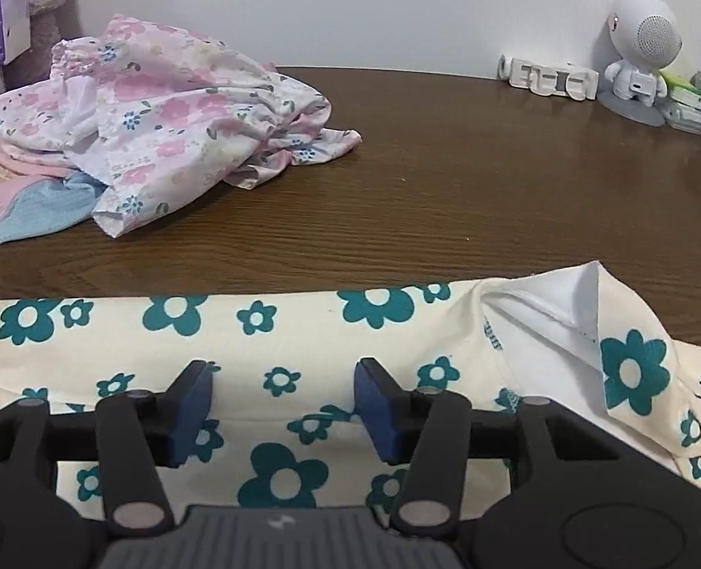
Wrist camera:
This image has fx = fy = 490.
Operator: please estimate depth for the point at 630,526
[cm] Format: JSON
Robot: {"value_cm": 5.3}
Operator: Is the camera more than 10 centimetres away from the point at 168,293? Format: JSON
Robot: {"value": true}
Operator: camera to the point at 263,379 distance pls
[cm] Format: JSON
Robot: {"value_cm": 16.8}
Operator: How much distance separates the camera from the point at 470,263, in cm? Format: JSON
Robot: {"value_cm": 23.5}
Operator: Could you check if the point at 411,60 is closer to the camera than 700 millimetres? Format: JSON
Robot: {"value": true}
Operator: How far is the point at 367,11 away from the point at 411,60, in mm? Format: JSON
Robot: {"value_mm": 72}
